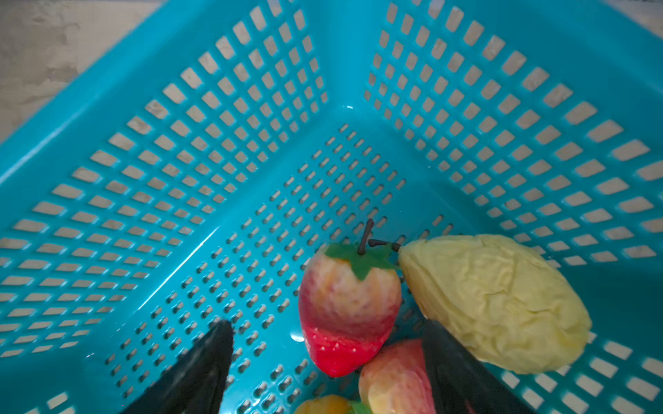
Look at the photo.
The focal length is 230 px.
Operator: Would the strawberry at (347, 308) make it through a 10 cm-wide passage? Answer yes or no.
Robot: Yes.
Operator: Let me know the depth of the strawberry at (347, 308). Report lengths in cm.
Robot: Approx. 11.9 cm.
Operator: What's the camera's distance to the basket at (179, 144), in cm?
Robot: Approx. 12.5 cm.
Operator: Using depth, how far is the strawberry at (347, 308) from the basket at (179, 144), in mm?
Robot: Approx. 120 mm.
